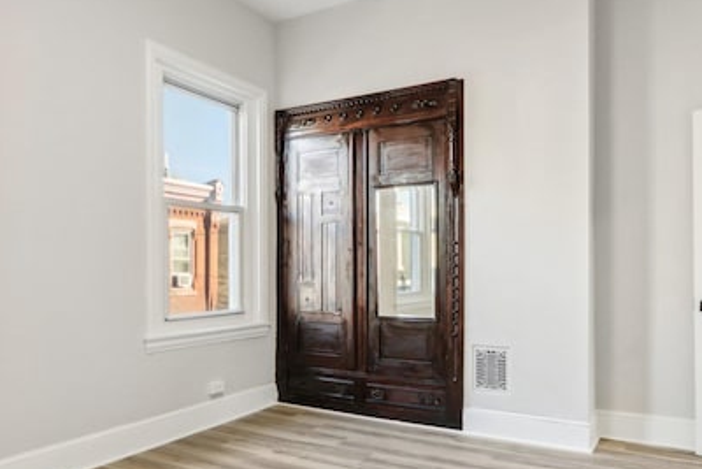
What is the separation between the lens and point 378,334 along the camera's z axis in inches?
163

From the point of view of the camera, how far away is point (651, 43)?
3545 mm

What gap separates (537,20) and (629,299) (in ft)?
6.48

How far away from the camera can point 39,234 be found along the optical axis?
3.07m

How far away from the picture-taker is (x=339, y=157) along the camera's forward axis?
439cm

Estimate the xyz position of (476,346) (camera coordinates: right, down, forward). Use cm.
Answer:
(90, 80, 371)

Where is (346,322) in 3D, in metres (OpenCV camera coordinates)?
(-0.02, 0.72, 4.29)

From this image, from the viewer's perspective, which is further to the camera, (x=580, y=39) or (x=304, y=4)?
(x=304, y=4)

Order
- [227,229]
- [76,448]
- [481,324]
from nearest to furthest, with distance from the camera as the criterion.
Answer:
1. [76,448]
2. [481,324]
3. [227,229]

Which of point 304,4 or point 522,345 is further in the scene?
point 304,4

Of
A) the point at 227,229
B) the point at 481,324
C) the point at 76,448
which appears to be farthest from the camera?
the point at 227,229

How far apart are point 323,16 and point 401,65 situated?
900 millimetres

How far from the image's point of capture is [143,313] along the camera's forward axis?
359 cm

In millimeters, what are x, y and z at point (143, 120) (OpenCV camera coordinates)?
(-1341, -730, 3681)

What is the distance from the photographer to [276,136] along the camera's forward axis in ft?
15.6

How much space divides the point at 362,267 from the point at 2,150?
2.39 m

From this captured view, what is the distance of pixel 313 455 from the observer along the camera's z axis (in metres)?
3.28

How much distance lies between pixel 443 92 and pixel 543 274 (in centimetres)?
149

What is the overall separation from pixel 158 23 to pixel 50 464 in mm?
2824

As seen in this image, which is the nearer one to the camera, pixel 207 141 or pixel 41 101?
pixel 41 101

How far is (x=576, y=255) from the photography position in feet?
11.1

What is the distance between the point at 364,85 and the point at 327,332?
2007 mm

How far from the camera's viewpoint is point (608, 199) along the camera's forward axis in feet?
11.8
